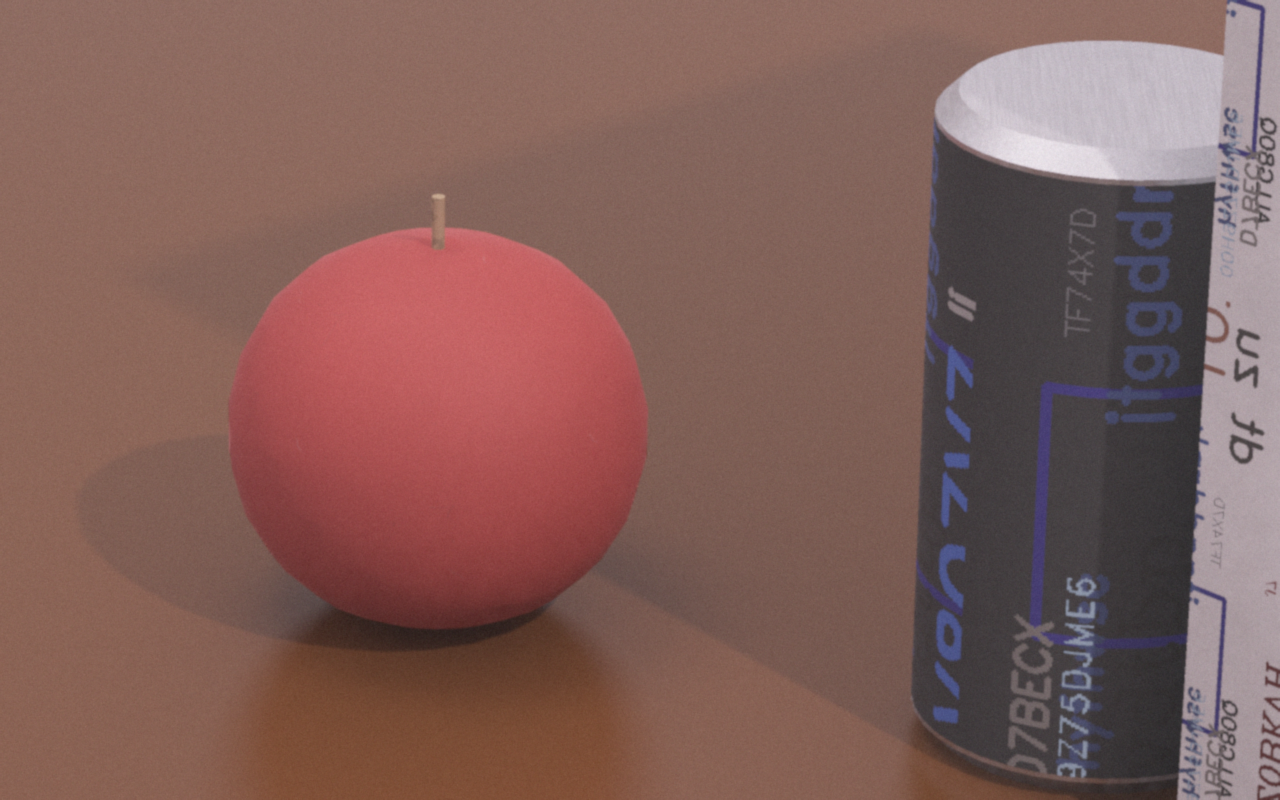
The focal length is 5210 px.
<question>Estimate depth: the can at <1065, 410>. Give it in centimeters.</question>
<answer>about 89.9 cm</answer>
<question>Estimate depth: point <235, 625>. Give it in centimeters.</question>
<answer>about 99.0 cm</answer>
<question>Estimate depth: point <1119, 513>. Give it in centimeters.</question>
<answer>about 90.5 cm</answer>
